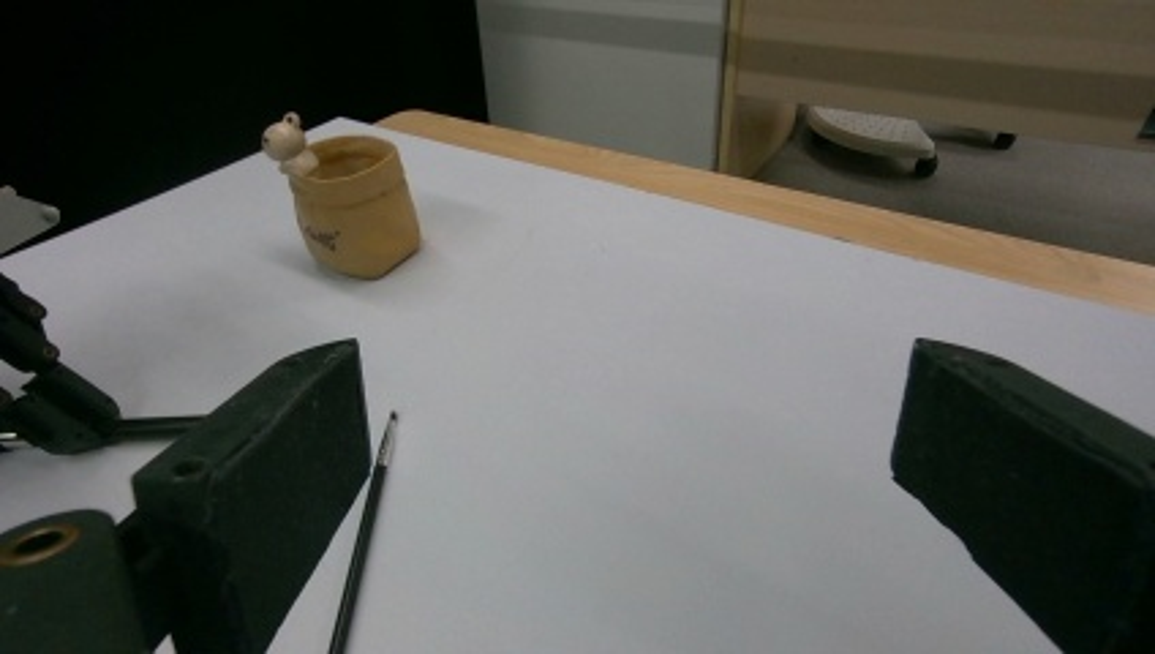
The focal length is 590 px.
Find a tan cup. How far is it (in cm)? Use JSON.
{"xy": [350, 197], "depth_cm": 37.5}
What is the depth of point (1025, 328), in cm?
32.8
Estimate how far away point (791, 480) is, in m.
0.264
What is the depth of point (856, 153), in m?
1.840
